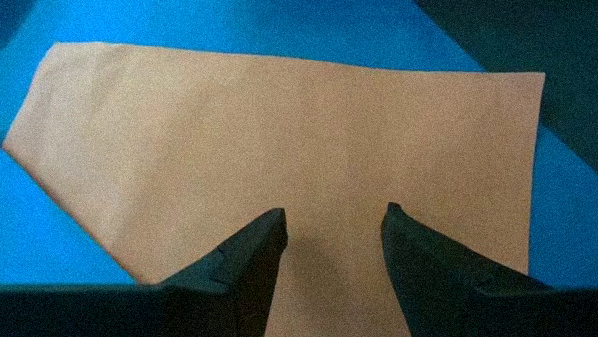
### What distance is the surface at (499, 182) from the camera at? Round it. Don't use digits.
eleven centimetres

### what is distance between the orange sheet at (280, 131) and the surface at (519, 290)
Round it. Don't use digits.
ten centimetres

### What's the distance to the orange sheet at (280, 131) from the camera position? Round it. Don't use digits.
thirteen centimetres

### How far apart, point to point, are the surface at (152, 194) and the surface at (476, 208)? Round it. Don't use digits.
thirteen centimetres

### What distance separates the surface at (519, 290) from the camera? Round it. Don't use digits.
five centimetres

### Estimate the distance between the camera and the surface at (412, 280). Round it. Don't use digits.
eight centimetres

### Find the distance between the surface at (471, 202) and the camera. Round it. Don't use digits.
eleven centimetres

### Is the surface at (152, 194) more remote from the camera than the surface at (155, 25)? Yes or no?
no

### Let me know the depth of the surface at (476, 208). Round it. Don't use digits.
eleven centimetres

